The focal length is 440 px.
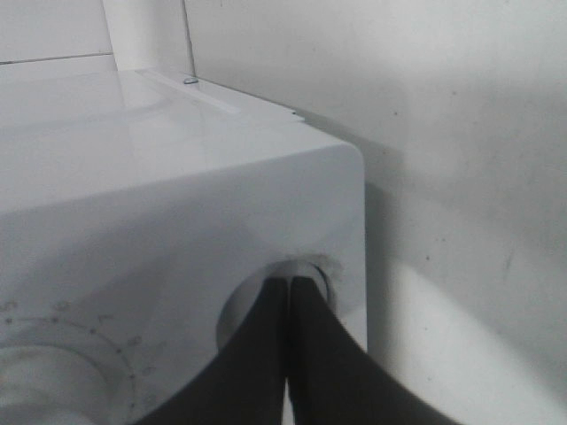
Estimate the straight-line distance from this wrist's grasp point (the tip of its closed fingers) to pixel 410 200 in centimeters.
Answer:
4.8

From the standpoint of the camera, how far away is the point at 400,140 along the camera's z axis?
0.422 ft

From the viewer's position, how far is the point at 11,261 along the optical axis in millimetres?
92

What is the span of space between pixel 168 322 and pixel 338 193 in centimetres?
5.6

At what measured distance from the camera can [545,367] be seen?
9.7 cm

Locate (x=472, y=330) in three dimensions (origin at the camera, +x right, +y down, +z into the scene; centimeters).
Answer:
(4.9, 3.5, 11.6)

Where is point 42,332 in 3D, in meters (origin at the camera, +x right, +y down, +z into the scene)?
(-0.052, 0.030, 0.097)

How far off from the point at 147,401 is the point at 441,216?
0.088 metres

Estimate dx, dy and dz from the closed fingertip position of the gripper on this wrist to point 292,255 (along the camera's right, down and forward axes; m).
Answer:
(0.002, -0.015, 0.001)

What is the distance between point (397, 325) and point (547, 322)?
5.9cm

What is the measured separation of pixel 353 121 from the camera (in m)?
0.150

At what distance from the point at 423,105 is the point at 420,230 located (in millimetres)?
36

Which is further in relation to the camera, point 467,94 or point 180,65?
point 180,65

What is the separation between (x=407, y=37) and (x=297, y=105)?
0.250 ft

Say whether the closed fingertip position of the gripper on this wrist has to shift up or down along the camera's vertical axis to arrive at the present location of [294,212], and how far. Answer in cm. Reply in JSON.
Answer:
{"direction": "up", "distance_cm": 2.6}

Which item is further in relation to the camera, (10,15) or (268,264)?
(10,15)

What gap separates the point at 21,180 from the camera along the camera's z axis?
0.347 ft

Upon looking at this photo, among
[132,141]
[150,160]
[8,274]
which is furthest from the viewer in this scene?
[132,141]

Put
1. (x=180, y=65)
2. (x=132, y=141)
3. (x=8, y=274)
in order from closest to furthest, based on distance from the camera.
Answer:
(x=8, y=274), (x=132, y=141), (x=180, y=65)

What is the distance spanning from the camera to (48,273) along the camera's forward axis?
3.75 inches

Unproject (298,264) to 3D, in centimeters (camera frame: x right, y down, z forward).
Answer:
(0.4, 1.9, 12.3)

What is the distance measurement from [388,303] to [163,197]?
8.8cm

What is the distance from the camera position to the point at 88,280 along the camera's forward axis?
9.9 cm

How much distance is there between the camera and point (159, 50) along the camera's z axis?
0.440 meters

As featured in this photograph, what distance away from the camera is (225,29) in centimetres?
25.6

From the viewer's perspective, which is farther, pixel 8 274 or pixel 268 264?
pixel 268 264

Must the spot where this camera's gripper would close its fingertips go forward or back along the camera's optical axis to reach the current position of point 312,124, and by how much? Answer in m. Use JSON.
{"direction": "forward", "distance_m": 0.058}
